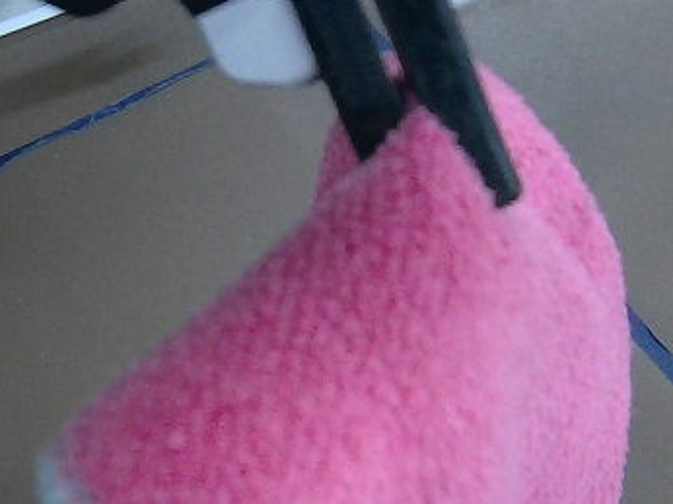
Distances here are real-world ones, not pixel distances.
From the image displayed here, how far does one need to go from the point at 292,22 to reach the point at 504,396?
0.185 ft

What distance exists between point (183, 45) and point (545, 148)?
0.49m

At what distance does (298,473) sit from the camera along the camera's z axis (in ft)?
0.34

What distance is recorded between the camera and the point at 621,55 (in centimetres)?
55.0

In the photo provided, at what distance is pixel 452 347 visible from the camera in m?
0.12

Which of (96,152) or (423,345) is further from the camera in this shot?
(96,152)

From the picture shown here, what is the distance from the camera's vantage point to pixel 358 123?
0.12m

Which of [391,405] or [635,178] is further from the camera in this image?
[635,178]

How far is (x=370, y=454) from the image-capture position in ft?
0.35

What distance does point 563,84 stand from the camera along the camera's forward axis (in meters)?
0.54

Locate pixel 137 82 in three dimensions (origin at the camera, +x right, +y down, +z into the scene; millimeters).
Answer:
(-129, -109, 581)

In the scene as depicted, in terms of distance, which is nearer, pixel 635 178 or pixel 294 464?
pixel 294 464

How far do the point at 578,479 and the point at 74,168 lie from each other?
453 mm

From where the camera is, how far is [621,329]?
5.80 inches

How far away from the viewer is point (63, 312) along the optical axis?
481 mm

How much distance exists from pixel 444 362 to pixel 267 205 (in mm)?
402

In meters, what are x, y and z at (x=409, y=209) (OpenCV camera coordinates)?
(0.009, -0.005, 0.116)

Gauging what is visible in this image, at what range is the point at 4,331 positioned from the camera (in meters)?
0.48

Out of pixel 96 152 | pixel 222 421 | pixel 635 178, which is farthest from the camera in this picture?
pixel 96 152

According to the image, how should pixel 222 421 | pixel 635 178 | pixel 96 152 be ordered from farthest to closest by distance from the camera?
pixel 96 152, pixel 635 178, pixel 222 421

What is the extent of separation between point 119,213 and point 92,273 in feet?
0.14

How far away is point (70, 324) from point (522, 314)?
0.39 meters

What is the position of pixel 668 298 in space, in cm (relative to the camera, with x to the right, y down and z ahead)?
(16.1, 2.3, 45.0)
